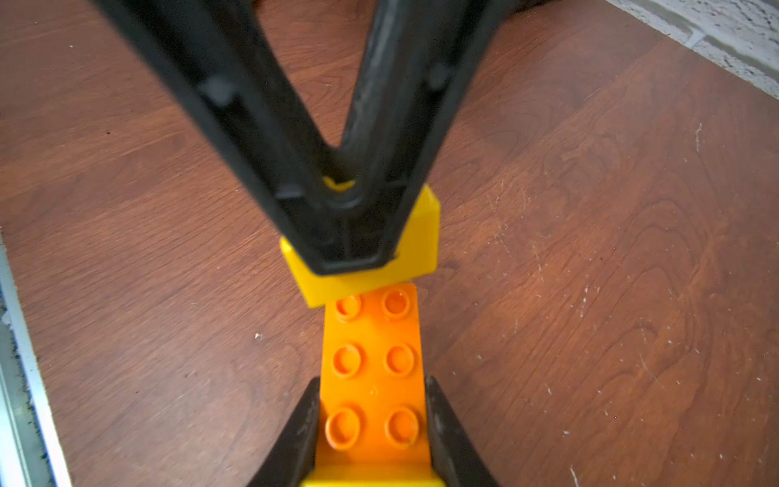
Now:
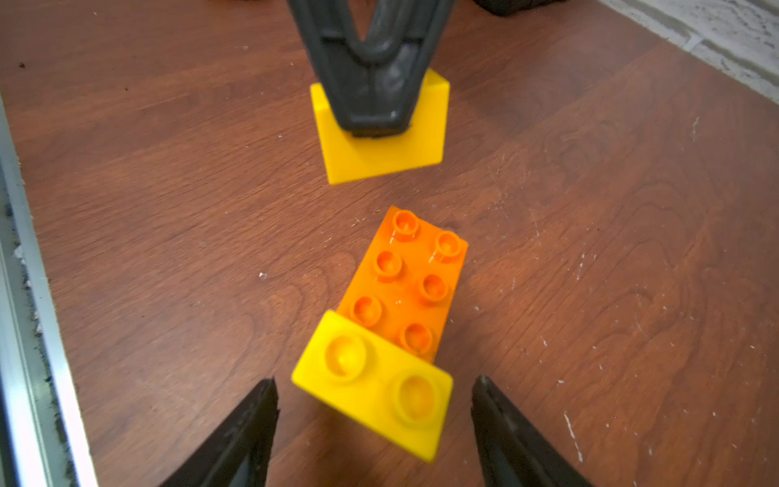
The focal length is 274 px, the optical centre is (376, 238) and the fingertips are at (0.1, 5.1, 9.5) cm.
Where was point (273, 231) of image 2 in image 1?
[267, 285]
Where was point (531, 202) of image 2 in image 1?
[532, 232]
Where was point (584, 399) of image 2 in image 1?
[590, 450]
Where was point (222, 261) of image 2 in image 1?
[217, 323]
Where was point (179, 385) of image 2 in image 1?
[178, 467]
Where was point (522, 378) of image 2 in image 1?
[527, 432]
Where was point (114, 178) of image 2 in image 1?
[100, 237]
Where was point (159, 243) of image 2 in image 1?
[150, 308]
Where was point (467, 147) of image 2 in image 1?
[464, 175]
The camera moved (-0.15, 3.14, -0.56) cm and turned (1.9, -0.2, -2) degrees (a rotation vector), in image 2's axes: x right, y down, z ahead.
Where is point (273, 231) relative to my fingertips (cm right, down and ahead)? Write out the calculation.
Same point in image 1: (267, 285)
Lens distortion: small
With the camera's turn undone = (267, 285) rotated by (-1.9, 0.2, 2) degrees = (266, 290)
Parallax in y = 290 − 231 = 59 px
Pixels from centre = 290 − 238 = 52 px
Depth = (focal length × move down − pixels from centre × move ahead) / parallax = (274 × 3.14 − 52 × (-0.56)) / 59 = (860.36 − (-29.12)) / 59 = 889.48 / 59 = 15.1 cm
Right of the camera = (x − centre x) × depth / focal length = (273 − 376) × 15.1 / 274 = -5.7 cm
Down from the camera = (y − centre y) × depth / focal length = (231 − 238) × 15.1 / 274 = -0.4 cm
From the fingertips = (right, down, depth) − fingertips = (-5.7, -0.4, 15.1) − (0.1, 5.1, 9.5) = (-5.8, -5.5, 5.6) cm
If I closed now, would that point be between the fingertips? no
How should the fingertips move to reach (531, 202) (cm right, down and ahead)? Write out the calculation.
Same point in image 1: (532, 232)
Lens distortion: small
With the camera's turn undone = (532, 232) rotated by (-1.9, 0.2, 2) degrees = (533, 247)
Parallax in y = 247 − 202 = 45 px
Pixels from centre = 247 − 238 = 9 px
Depth = (focal length × move down − pixels from centre × move ahead) / parallax = (274 × 3.14 − 9 × (-0.56)) / 45 = (860.36 − (-5.04)) / 45 = 865.4 / 45 = 19.2 cm
Right of the camera = (x − centre x) × depth / focal length = (531 − 376) × 19.2 / 274 = 10.9 cm
Down from the camera = (y − centre y) × depth / focal length = (202 − 238) × 19.2 / 274 = -2.5 cm
From the fingertips = (right, down, depth) − fingertips = (10.9, -2.5, 19.2) − (0.1, 5.1, 9.5) = (10.8, -7.6, 9.7) cm
If I closed now, would that point be between the fingertips? no
